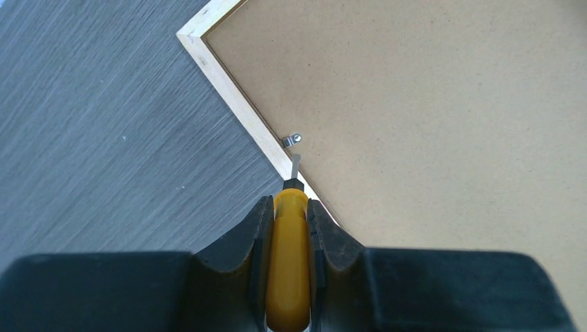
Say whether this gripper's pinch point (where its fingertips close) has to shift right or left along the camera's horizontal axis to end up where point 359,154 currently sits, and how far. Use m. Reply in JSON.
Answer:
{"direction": "right", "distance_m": 0.058}

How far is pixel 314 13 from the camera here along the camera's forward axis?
9.03 inches

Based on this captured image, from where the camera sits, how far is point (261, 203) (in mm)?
133

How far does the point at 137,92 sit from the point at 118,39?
4.7cm

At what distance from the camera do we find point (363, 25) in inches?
8.95

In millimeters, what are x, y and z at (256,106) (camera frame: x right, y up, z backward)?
(-31, 52, -253)

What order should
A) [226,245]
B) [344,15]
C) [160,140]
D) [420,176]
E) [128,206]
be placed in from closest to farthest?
[226,245] < [344,15] < [420,176] < [160,140] < [128,206]

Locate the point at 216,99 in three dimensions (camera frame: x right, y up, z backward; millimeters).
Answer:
(-67, 60, -262)

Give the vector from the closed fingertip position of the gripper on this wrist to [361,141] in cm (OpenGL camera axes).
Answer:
(5.9, 4.0, -9.8)

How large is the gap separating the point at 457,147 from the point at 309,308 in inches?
8.25

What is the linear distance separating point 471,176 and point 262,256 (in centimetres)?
22.4

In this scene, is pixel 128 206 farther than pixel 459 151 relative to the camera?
Yes

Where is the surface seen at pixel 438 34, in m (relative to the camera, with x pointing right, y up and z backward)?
(0.109, 0.100, -0.222)

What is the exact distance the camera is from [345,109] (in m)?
0.243

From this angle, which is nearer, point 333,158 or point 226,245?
point 226,245

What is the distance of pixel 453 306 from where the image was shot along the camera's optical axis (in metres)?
0.030

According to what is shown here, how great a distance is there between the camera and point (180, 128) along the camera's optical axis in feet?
0.894

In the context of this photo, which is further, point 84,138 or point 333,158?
point 84,138

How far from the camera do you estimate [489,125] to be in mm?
232

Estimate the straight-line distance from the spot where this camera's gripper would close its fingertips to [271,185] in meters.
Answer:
0.126

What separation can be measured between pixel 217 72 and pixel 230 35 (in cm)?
3.1

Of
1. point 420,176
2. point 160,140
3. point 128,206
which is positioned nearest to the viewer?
point 420,176

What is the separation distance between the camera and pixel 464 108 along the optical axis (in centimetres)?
23.2

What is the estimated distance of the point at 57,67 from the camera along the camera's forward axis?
0.272 metres

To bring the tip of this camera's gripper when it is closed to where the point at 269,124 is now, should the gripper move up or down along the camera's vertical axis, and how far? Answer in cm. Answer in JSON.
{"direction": "up", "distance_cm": 5.5}

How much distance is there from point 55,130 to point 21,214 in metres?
0.108

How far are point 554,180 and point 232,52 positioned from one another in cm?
27.8
